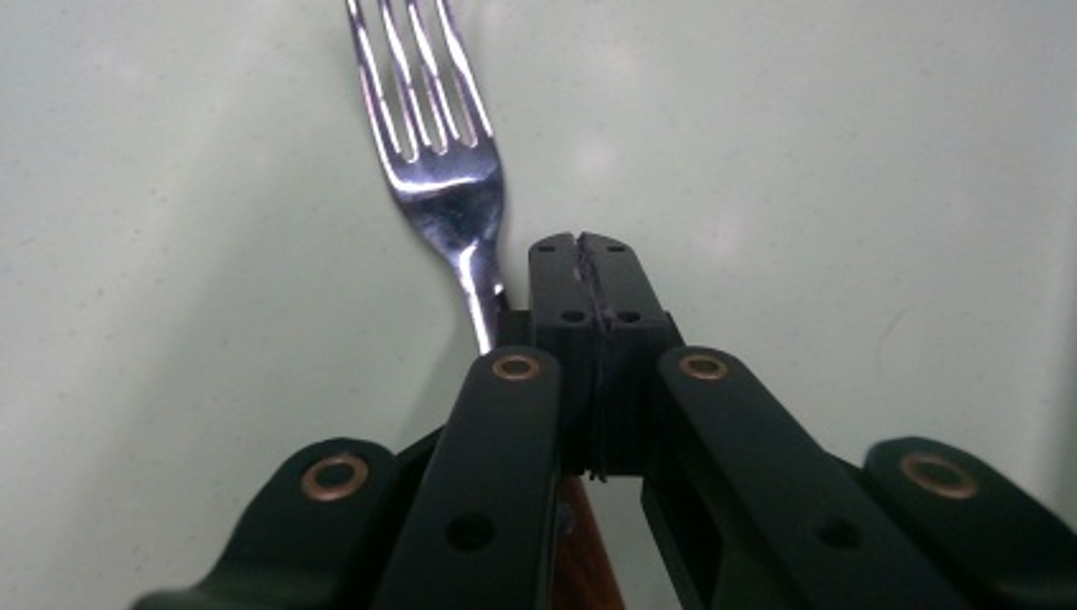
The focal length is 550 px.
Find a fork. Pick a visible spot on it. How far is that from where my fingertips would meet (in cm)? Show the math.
Where the fingertips would meet: at (563, 281), depth ≈ 10.8 cm
Fork: at (435, 151), depth ≈ 11.7 cm
Ahead = object depth − fingertip depth = 11.7 − 10.8 = 0.9 cm
Right of the fingertips ≈ -2.7 cm
Down from the fingertips ≈ -2.8 cm
Total distance = √(ahead² + right² + down²) = √(0.9² + (-2.7)² + (-2.8)²) = 4.0 cm
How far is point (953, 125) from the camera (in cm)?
13.3
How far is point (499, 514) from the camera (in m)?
0.052
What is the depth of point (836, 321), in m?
0.118
